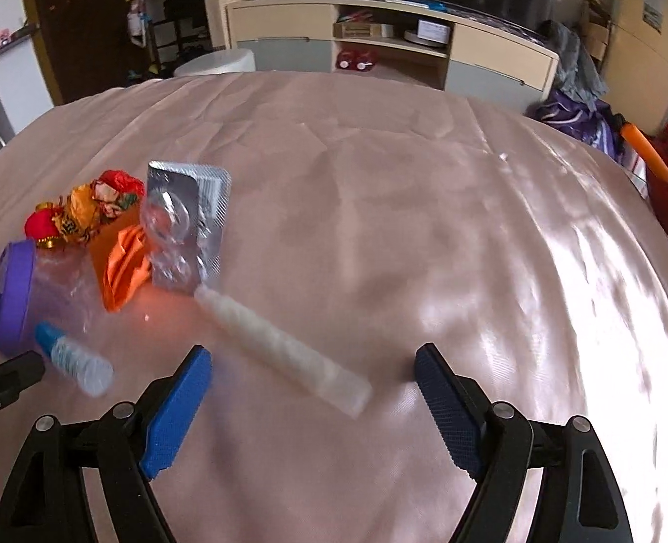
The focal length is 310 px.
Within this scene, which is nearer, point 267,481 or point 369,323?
point 267,481

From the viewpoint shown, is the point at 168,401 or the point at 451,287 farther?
the point at 451,287

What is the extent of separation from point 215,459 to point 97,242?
11.6 cm

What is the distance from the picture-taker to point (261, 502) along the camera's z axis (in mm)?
84

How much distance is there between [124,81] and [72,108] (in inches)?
76.89

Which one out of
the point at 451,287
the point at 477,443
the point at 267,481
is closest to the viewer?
the point at 477,443

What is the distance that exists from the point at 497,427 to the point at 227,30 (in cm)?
156.9

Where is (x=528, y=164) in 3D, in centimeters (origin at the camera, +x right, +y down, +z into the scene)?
(18.0, -9.7, 22.5)

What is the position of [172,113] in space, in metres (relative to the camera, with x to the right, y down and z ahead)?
(-0.166, -0.168, 0.256)

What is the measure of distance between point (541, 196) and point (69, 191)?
391 millimetres

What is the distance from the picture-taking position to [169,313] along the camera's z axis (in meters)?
0.127

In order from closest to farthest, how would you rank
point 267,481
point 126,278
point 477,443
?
point 477,443
point 267,481
point 126,278

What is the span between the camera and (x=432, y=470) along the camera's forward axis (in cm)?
9.3

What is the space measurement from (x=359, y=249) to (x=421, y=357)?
6.5 cm

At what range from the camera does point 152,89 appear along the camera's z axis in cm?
31.1

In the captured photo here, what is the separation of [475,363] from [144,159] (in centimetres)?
26.8

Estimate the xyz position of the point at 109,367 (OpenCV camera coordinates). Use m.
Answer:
(-0.097, 0.043, 0.102)

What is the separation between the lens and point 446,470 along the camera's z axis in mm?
92

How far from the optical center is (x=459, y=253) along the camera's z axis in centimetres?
15.6

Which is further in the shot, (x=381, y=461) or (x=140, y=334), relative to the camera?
(x=140, y=334)

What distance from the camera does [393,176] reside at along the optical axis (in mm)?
194

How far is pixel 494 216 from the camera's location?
17.8 centimetres

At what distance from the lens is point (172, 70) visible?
55.76 inches
